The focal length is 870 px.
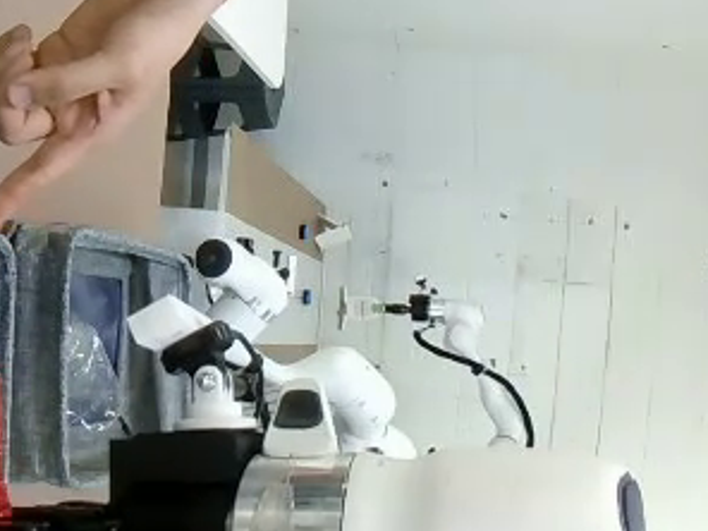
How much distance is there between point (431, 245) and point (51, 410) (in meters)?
3.079

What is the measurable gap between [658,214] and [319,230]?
5.468ft

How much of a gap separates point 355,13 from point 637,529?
340.2 centimetres

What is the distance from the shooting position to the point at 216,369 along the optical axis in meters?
0.398

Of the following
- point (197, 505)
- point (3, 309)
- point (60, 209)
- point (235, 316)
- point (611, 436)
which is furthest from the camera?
point (611, 436)

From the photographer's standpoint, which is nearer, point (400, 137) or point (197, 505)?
point (197, 505)

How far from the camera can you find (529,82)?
12.036 ft

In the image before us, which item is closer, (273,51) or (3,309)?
(3,309)

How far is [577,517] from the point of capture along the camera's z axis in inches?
12.69

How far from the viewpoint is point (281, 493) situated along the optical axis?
1.151ft

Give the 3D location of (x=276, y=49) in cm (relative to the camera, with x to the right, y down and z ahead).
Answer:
(-13.6, -40.2, 157.4)

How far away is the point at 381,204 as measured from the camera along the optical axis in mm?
3724

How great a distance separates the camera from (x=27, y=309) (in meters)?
0.673

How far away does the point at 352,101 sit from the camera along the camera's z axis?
12.450ft

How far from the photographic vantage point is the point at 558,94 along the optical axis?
11.972 feet

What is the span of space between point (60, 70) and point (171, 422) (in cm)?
56.6

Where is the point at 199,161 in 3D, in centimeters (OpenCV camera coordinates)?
(-35.4, -24.6, 200.0)

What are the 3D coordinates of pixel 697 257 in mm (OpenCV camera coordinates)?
(1468, -64, 3531)

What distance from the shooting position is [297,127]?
3.825 meters

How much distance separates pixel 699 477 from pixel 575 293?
95.2 centimetres

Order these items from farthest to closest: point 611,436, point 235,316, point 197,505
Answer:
point 611,436 > point 235,316 > point 197,505

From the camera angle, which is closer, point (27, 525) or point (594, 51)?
point (27, 525)

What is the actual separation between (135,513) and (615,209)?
136.74 inches
